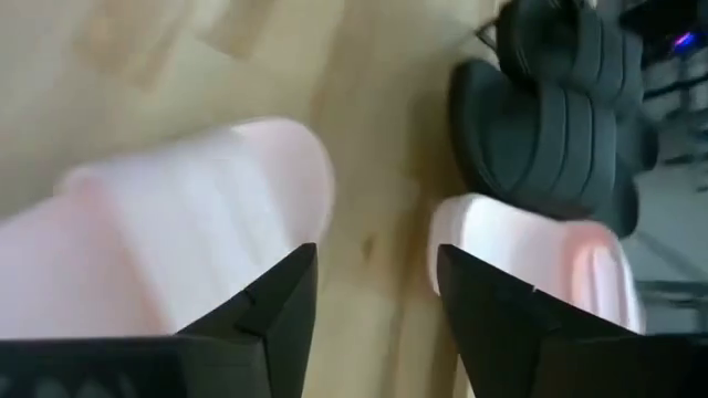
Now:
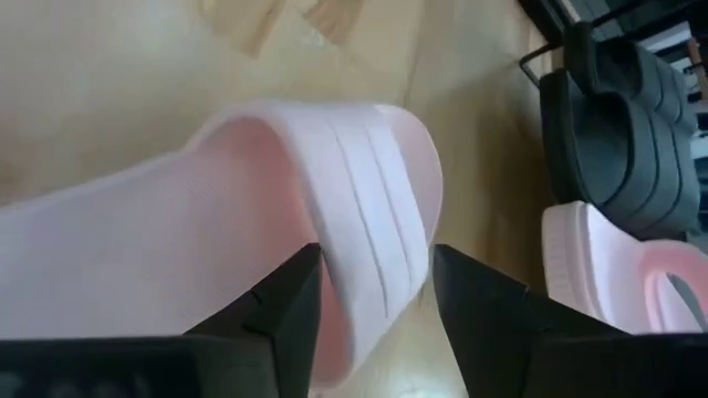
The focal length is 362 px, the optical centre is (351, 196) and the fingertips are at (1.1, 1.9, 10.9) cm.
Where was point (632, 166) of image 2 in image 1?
[537, 153]
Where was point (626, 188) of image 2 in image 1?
[530, 175]
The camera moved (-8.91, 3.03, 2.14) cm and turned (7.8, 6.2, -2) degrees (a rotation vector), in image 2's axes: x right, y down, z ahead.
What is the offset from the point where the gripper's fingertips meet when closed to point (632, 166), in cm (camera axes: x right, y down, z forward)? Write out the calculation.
Same point in image 1: (537, 153)
Lens distortion: small
Without the rotation = (537, 153) rotated by (-7.8, -6.2, 2) degrees = (489, 209)
Shift in x = 489 - 632 = -143 px
Pixels from centre = 489 - 351 = 138 px
Depth = (focal length · move right - pixels from centre · move ahead) / shift = (362 · (-8.91) - 138 · 2.14) / (-143) = (-3225.42 - 295.32) / (-143) = -3520.74 / (-143) = 24.6 cm
Right of the camera ≈ 19.3 cm
Down from the camera ≈ -2.1 cm
From the fingertips = (right, down, depth) - fingertips = (19.3, -2.1, 24.6) - (1.1, 1.9, 10.9) = (18.2, -4.0, 13.7) cm
Between the fingers? no
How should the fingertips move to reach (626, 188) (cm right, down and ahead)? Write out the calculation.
Same point in image 1: (530, 175)
Lens distortion: small
Without the rotation = (530, 175) rotated by (-7.8, -6.2, 2) degrees = (484, 230)
Shift in x = 484 - 626 = -142 px
Pixels from centre = 484 - 351 = 133 px
Depth = (focal length · move right - pixels from centre · move ahead) / shift = (362 · (-8.91) - 133 · 2.14) / (-142) = (-3225.42 - 284.62) / (-142) = -3510.04 / (-142) = 24.7 cm
Right of the camera ≈ 19.0 cm
Down from the camera ≈ -0.6 cm
From the fingertips = (right, down, depth) - fingertips = (19.0, -0.6, 24.7) - (1.1, 1.9, 10.9) = (17.9, -2.5, 13.8) cm
Between the fingers? no
